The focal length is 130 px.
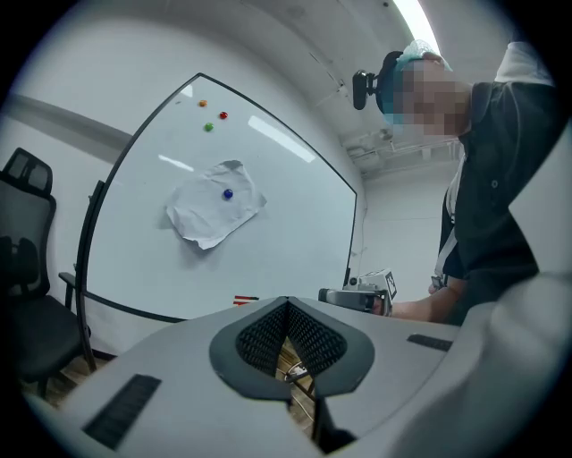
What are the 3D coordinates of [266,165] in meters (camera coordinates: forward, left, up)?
(0.507, 0.081, 0.249)

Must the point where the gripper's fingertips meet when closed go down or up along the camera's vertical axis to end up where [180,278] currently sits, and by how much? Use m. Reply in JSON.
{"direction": "down", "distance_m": 0.092}

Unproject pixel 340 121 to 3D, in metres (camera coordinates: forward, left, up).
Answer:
(1.670, -0.811, 1.643)

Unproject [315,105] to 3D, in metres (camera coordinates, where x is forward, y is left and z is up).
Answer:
(1.517, -0.401, 1.769)

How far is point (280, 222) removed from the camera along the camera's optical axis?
0.537 meters

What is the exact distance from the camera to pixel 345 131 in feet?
5.972

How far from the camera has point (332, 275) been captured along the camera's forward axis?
0.751 meters

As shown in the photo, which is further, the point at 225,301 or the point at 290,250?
the point at 290,250

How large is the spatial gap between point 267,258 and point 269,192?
0.834 feet

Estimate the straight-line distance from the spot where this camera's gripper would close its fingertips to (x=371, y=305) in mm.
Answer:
166

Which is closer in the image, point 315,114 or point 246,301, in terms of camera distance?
point 246,301

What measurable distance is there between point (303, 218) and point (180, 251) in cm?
49.3

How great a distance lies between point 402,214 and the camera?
1.886 m

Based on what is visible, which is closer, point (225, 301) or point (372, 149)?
point (225, 301)

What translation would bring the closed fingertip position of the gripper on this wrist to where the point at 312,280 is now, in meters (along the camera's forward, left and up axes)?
(0.538, -0.119, -0.210)

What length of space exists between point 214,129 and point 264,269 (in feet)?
1.784

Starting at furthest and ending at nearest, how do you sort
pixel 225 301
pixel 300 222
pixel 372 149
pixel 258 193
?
1. pixel 372 149
2. pixel 300 222
3. pixel 258 193
4. pixel 225 301

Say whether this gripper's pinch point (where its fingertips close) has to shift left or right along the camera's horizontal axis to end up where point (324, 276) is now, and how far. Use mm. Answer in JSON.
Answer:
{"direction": "right", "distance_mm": 202}

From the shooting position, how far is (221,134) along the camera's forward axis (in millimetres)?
394

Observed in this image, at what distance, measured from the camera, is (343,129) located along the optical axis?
1.783 meters

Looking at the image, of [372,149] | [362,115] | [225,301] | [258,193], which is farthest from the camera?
[372,149]

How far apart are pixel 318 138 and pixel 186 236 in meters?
1.923

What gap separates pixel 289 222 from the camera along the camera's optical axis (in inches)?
22.28

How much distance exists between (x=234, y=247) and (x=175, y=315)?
28.7 cm

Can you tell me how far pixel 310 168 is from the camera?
2.189ft

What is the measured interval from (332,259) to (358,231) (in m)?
1.802

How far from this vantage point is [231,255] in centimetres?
41.7
